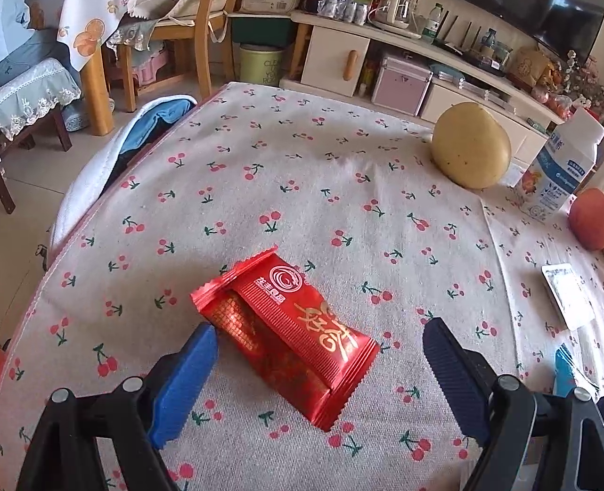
[request] So is the spot at pixel (318, 142) further from the camera than 500 millimetres, would you say? Answer yes or no.
[reply] No
[request] Quick check: how far is the spot at pixel (154, 269) from the spot at pixel (393, 216)?
[reply] 161 millimetres
[request] distance camera the spot at pixel (487, 51)
[reply] 967 millimetres
